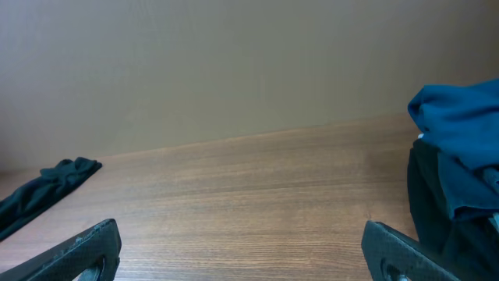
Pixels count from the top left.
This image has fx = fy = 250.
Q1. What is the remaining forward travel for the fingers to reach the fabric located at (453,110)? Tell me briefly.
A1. 204 millimetres forward.

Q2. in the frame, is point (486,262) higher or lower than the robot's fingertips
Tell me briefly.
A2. Point (486,262) is lower in the frame.

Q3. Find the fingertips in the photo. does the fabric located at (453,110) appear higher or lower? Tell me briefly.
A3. In the photo, the fabric located at (453,110) appears higher than the fingertips.

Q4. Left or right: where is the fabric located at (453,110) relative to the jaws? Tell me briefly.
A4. That's right.

